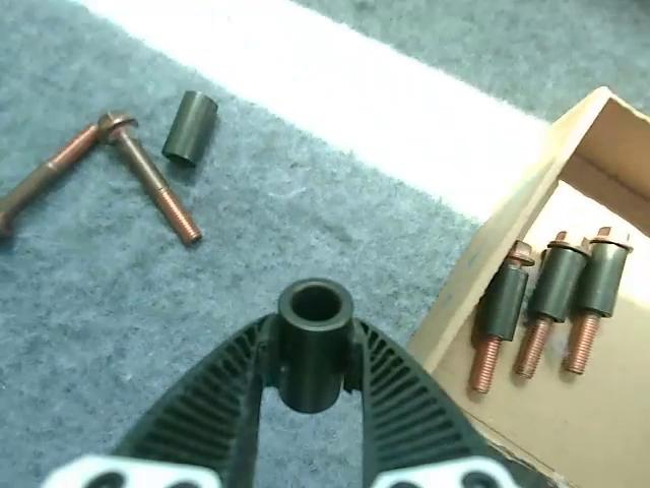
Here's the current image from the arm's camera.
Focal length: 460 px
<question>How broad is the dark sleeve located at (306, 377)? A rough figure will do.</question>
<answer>19 mm</answer>
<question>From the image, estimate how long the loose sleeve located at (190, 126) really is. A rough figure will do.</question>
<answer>36 mm</answer>
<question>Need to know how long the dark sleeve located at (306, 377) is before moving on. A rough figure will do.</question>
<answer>39 mm</answer>
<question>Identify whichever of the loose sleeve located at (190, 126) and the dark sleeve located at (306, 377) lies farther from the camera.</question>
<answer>the loose sleeve</answer>
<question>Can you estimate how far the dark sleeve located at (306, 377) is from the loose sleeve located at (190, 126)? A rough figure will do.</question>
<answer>155 mm</answer>
